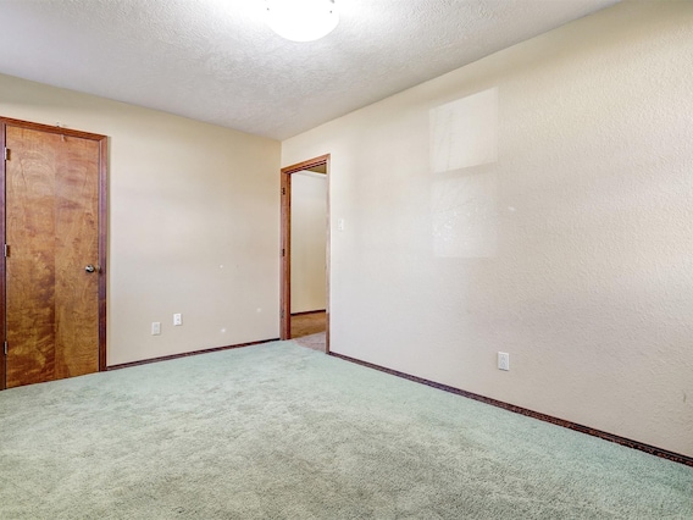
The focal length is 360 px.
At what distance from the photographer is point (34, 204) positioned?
302cm

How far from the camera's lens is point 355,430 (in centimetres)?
220

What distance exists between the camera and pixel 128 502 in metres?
1.53

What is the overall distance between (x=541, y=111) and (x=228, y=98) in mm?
2592

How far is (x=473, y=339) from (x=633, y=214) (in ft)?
4.21

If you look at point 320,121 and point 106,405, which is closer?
point 106,405

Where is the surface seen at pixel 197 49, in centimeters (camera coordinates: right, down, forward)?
(-104, -146, 251)

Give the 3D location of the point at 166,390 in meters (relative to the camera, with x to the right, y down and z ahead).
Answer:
(-1.43, 1.03, 2.86)

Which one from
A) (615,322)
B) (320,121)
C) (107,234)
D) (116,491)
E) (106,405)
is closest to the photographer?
(116,491)

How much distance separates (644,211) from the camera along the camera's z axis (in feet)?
6.65

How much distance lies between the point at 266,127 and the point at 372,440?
3.45 meters

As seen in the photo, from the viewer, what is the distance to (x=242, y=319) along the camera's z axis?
4.34 m

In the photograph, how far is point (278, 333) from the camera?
15.3 feet

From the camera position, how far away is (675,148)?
6.36 feet

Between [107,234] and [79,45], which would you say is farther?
[107,234]

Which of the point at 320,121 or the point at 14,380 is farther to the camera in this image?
the point at 320,121

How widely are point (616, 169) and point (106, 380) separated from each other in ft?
13.3

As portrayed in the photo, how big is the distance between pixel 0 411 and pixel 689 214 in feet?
14.2

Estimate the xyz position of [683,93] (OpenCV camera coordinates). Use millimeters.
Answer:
(1754, -866, 1917)

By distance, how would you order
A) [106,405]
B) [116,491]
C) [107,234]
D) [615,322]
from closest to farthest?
1. [116,491]
2. [615,322]
3. [106,405]
4. [107,234]

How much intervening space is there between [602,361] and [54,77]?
4488 millimetres

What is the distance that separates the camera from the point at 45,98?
3.07 meters

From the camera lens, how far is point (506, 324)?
258 cm
